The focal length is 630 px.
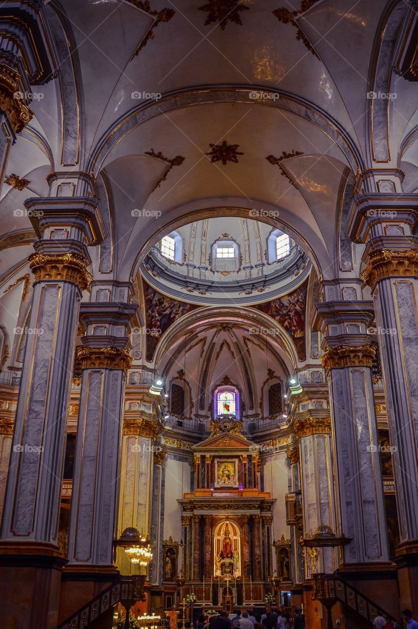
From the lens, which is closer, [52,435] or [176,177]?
[52,435]

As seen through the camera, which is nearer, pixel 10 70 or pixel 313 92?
pixel 10 70

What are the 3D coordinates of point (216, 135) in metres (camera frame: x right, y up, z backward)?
(0.18, 4.32, -15.14)

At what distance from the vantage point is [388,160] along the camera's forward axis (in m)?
12.1

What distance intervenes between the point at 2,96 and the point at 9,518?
5.81m

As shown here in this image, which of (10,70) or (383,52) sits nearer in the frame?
(10,70)

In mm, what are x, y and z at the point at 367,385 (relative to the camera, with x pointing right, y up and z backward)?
(3713, -1657, -14841)

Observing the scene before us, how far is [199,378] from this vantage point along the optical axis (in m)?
31.6

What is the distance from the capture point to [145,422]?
2295cm

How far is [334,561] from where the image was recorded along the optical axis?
17911mm

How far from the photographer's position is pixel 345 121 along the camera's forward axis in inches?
491

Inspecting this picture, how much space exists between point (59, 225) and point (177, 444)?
1958 centimetres

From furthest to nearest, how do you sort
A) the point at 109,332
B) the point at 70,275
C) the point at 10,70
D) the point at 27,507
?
the point at 109,332 → the point at 70,275 → the point at 27,507 → the point at 10,70

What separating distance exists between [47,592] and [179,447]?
68.6ft

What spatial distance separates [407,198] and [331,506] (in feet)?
38.4

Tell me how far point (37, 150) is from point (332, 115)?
22.5 feet

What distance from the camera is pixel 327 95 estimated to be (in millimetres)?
12588

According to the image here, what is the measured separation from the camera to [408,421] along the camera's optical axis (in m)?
9.58

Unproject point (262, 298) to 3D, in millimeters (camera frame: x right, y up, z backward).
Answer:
(2275, 700, -26642)

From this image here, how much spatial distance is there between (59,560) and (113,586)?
348cm

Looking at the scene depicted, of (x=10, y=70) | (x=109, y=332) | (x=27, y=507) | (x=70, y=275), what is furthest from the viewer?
(x=109, y=332)

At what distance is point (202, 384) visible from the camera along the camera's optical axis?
31639 mm

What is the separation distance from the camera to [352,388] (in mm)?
14819
